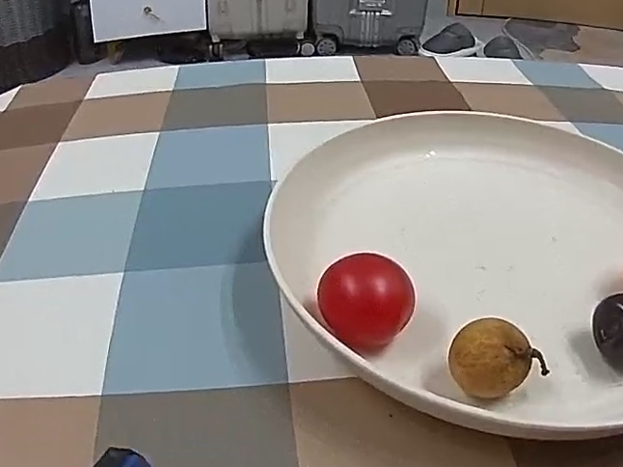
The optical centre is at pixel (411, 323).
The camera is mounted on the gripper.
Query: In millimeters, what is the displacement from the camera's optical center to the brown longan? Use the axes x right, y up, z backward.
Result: (30, -25, -199)
